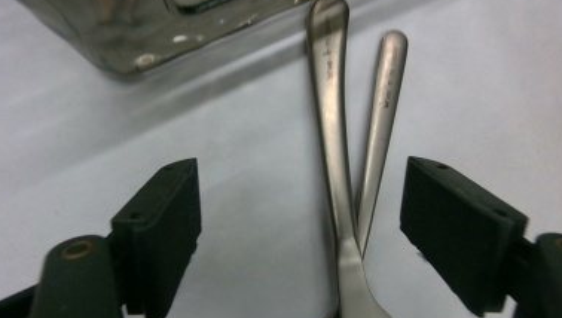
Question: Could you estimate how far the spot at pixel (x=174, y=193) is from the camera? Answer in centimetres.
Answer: 7.7 centimetres

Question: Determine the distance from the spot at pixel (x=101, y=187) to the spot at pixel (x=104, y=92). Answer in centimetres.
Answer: 3.8 centimetres

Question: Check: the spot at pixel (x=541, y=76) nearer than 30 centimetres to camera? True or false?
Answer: true

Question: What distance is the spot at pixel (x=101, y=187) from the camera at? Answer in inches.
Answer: 4.9 inches

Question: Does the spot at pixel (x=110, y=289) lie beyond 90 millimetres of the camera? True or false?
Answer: false

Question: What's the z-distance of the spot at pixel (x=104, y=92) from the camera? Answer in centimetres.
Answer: 12.8 centimetres

